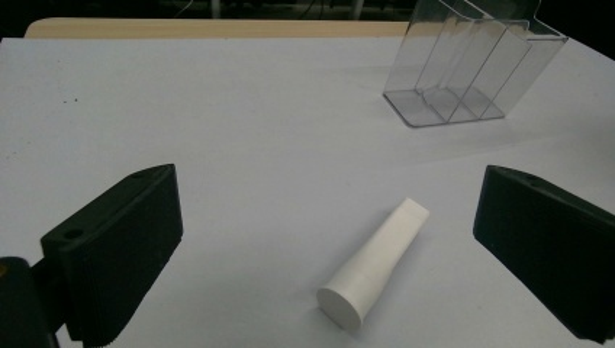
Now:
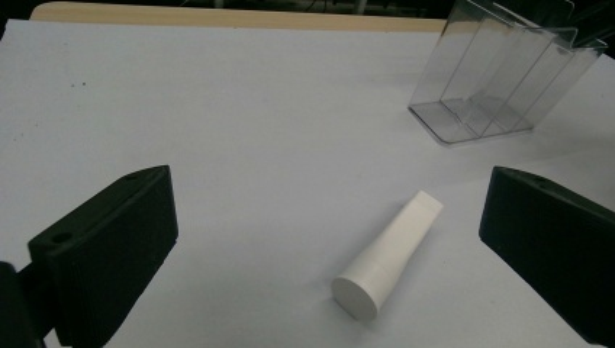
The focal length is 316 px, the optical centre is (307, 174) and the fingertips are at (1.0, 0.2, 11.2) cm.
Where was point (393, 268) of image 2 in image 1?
[378, 277]
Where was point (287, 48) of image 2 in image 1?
[279, 57]
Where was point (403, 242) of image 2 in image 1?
[388, 251]
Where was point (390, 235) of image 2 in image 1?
[375, 245]
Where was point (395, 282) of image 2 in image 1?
[380, 290]
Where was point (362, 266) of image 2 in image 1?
[347, 276]
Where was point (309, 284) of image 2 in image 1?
[296, 294]
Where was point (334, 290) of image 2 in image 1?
[320, 300]
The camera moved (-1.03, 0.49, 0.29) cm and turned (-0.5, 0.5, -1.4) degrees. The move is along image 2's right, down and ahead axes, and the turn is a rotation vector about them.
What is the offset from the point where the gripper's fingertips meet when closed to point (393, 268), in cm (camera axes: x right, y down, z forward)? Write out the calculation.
Match in image 1: (378, 277)
Lens distortion: small
Corrected for the turn = (378, 277) rotated by (0.5, -0.5, 1.4) degrees = (372, 275)
Parallax in x = 372 - 393 = -21 px
Pixels from centre = 372 - 307 = 65 px
Depth = (focal length * move right - pixels from centre * move ahead) / parallax = (316 * (-1.03) - 65 * 0.29) / (-21) = (-325.48 - 18.85) / (-21) = -344.33 / (-21) = 16.4 cm
Right of the camera = (x - centre x) * depth / focal length = (393 - 307) * 16.4 / 316 = 4.5 cm
Down from the camera = (y - centre y) * depth / focal length = (268 - 174) * 16.4 / 316 = 4.9 cm
Offset = (right, down, depth) - fingertips = (4.5, 4.9, 16.4) - (1.0, 0.2, 11.2) = (3.5, 4.7, 5.2) cm
If I closed now, would that point be between the fingertips? no
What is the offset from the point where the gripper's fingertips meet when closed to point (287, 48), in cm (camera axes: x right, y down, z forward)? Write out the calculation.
Match in image 1: (279, 57)
Lens distortion: small
Corrected for the turn = (279, 57) rotated by (0.5, -0.5, 1.4) degrees = (279, 53)
Parallax in x = 279 - 287 = -8 px, too small to triangulate
Depth by eye ~ 33.8 cm
Right of the camera = (x - centre x) * depth / focal length = (287 - 307) * 33.8 / 316 = -2.1 cm
Down from the camera = (y - centre y) * depth / focal length = (48 - 174) * 33.8 / 316 = -13.5 cm
Offset = (right, down, depth) - fingertips = (-2.1, -13.5, 33.8) - (1.0, 0.2, 11.2) = (-3.1, -13.7, 22.6) cm
If I closed now, would that point be between the fingertips? no
